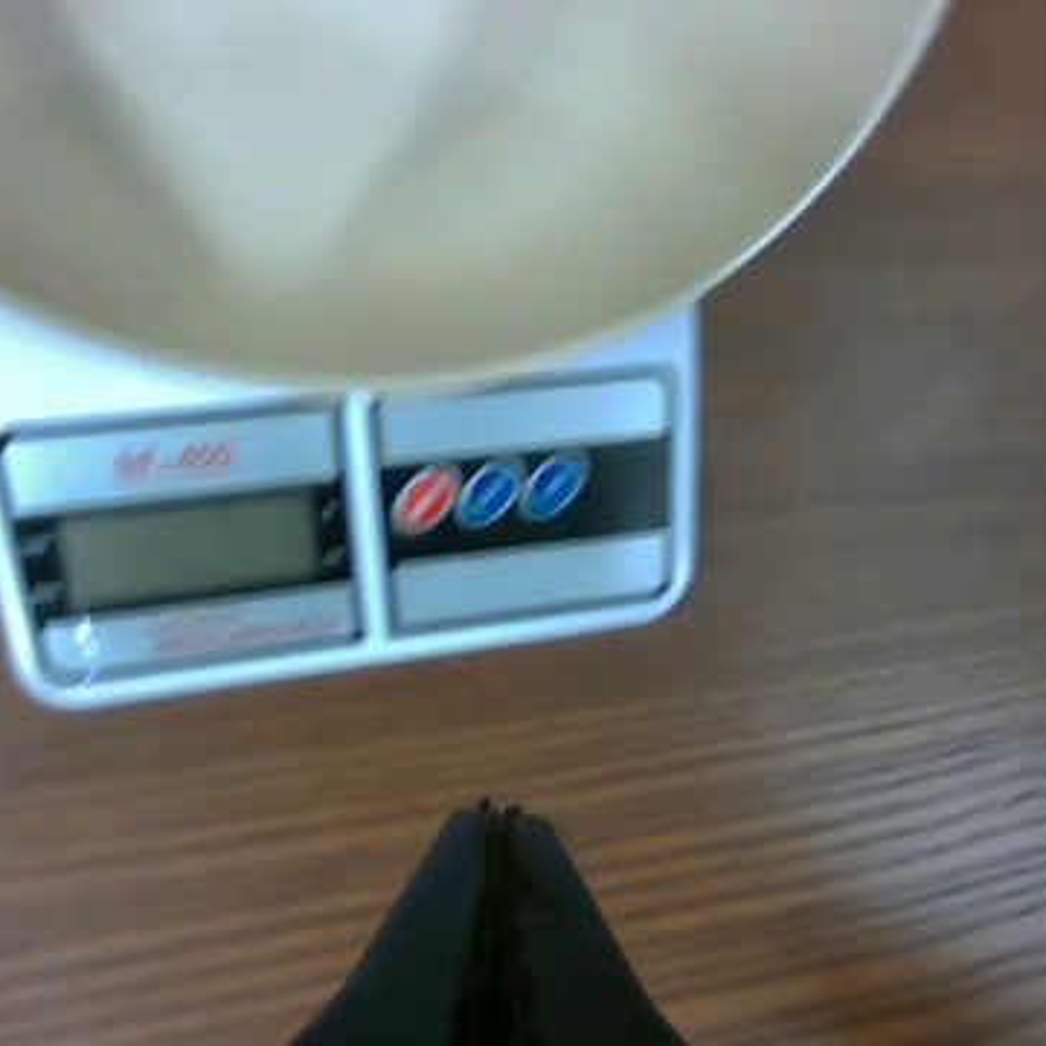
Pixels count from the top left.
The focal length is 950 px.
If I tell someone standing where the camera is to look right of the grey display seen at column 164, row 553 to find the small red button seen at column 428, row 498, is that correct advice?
Yes.

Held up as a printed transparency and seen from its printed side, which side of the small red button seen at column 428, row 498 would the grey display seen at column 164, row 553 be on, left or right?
Left.

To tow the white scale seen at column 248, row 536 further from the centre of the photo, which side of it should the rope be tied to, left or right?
Left.

